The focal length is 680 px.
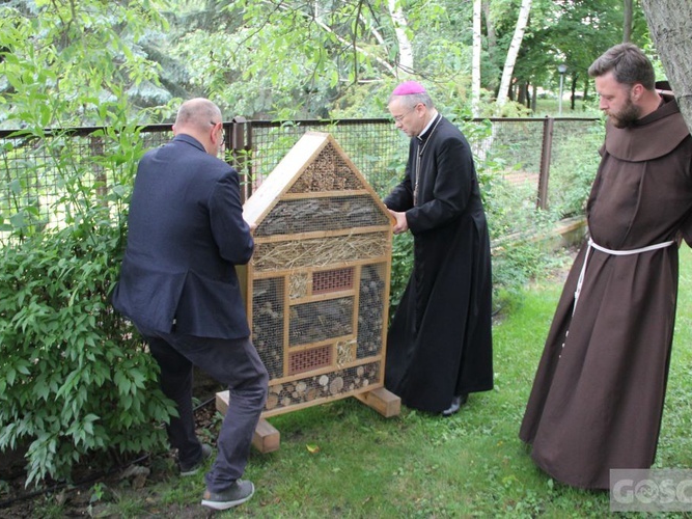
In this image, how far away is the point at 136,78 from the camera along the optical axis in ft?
17.2

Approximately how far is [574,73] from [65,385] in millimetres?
28206

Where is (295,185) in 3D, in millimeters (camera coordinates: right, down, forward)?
(-266, -389, 3590)

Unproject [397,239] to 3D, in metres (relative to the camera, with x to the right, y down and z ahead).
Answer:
(0.39, -0.15, 5.10)

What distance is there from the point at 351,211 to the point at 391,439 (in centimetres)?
137

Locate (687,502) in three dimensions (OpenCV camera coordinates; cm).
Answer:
(167, 119, 332)

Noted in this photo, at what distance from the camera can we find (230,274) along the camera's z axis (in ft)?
10.4

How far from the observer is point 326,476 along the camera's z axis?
360 centimetres

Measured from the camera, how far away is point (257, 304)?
3.64 metres

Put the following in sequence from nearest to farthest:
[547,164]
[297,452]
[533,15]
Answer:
1. [297,452]
2. [547,164]
3. [533,15]

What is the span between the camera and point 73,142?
356 centimetres

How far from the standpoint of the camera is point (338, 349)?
4.03 metres

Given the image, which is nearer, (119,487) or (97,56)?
(119,487)

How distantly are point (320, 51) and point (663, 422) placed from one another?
3.56 meters

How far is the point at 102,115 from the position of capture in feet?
10.3

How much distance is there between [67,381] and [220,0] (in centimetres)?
415

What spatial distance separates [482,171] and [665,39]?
10.4 ft

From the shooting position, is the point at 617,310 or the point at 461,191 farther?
the point at 461,191

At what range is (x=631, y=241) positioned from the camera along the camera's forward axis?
10.8ft

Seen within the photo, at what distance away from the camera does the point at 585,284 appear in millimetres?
3502

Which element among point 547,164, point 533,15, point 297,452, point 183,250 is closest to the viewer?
point 183,250

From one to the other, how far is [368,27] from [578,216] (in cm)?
554

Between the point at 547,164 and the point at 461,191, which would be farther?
the point at 547,164
